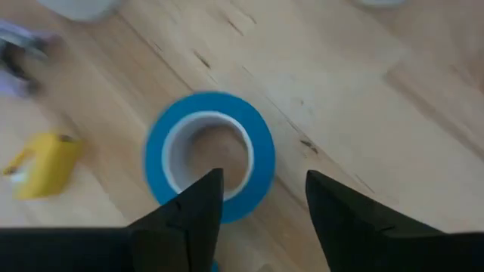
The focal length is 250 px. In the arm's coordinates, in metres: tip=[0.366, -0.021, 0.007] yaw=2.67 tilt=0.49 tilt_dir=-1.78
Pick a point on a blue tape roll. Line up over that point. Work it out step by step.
Blue tape roll: pixel (217, 105)
Going straight down, the gripper lands at: (266, 180)
Error right in the picture ≈ -0.023 m
Error up in the picture ≈ 0.033 m
Picture right, in the arm's axes = (cos(yaw), sin(yaw)) = (cos(2.67), sin(2.67)) = (-0.891, 0.454)
Picture up, in the arm's axes = (-sin(yaw), cos(yaw)) = (-0.454, -0.891)
Move = error right * picture right + error up * picture up = -0.023 * (-0.891, 0.454) + 0.033 * (-0.454, -0.891) = (0.006, -0.040) m
New position = tip + move = (0.366, -0.021) + (0.006, -0.040) = (0.372, -0.061) m
Length of the move = sqrt(0.006^2 + (-0.040)^2) = 0.040 m
Lined up already (within 0.02 m)? 0.040 >= 0.02, so no
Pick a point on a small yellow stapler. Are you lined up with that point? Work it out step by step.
Small yellow stapler: pixel (49, 155)
Going straight down, the gripper lands at: (266, 180)
Error right in the picture ≈ -0.117 m
Error up in the picture ≈ 0.011 m
Picture right, in the arm's axes = (cos(yaw), sin(yaw)) = (cos(2.67), sin(2.67)) = (-0.891, 0.454)
Picture up, in the arm's axes = (-sin(yaw), cos(yaw)) = (-0.454, -0.891)
Move = error right * picture right + error up * picture up = -0.117 * (-0.891, 0.454) + 0.011 * (-0.454, -0.891) = (0.099, -0.063) m
New position = tip + move = (0.366, -0.021) + (0.099, -0.063) = (0.465, -0.084) m
Length of the move = sqrt(0.099^2 + (-0.063)^2) = 0.117 m
Lined up (within 0.02 m)? 0.117 >= 0.02, so no
